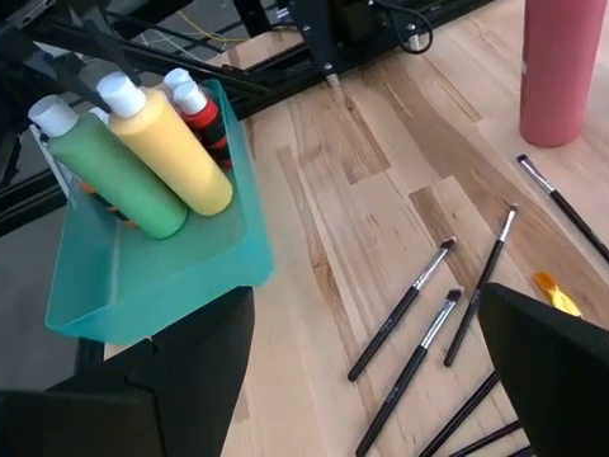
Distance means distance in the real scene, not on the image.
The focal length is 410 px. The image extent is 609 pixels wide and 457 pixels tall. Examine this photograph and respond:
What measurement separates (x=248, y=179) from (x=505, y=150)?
0.245 metres

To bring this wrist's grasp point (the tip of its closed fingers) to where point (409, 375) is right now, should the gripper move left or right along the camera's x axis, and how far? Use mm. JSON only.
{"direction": "right", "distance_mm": 53}

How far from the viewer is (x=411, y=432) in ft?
0.851

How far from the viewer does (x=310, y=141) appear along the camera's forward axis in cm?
45.8

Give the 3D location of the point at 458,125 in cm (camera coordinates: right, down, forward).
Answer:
(15.1, -10.1, 39.1)

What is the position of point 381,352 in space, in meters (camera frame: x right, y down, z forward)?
(0.057, 0.090, 0.297)

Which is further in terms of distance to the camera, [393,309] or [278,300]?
[278,300]

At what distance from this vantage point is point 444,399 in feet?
0.862

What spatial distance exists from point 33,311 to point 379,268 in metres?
1.894

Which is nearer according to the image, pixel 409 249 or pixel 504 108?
pixel 409 249

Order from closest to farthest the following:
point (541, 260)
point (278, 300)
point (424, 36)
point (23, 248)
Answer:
point (541, 260), point (278, 300), point (424, 36), point (23, 248)

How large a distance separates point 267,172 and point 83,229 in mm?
198

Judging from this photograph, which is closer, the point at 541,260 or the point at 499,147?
the point at 541,260

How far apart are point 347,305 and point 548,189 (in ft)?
0.612

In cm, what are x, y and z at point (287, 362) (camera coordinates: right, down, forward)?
(-1.2, 10.4, 32.1)

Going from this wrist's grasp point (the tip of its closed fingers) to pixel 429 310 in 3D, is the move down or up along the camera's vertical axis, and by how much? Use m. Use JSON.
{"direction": "down", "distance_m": 0.043}

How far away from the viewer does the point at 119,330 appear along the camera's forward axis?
364 millimetres

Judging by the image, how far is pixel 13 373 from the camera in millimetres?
1620

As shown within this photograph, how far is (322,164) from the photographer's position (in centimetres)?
43.0

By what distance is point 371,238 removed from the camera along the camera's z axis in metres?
0.356

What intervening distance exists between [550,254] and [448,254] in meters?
0.073

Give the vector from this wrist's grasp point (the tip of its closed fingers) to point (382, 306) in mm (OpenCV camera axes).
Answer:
(42, 42, 208)

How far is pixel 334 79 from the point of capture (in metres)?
0.491

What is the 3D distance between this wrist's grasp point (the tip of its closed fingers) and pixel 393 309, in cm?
21.4

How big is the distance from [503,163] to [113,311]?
0.349m

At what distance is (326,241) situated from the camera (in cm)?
37.2

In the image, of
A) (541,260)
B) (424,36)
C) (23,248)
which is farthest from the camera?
(23,248)
